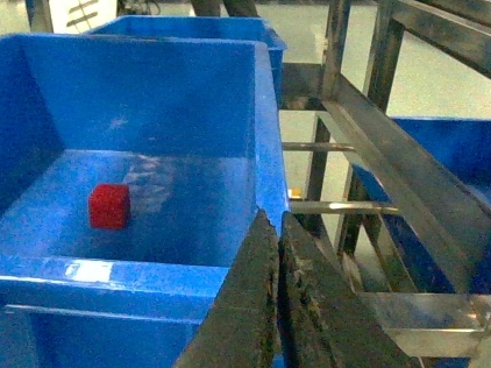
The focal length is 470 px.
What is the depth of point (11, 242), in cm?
47.7
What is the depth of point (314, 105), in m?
1.085
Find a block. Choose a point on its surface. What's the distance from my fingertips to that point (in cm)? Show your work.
Where the fingertips would meet: at (272, 226), depth ≈ 10.1 cm
Block: at (108, 205), depth ≈ 48.9 cm
Forward = object depth - fingertip depth = 48.9 - 10.1 = 38.8 cm
Right of the fingertips ≈ -13.7 cm
Down from the fingertips ≈ 6.7 cm
Straight-line distance = √(forward² + right² + down²) = √(38.8² + (-13.7)² + 6.7²) = 41.7 cm
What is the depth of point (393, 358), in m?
0.063
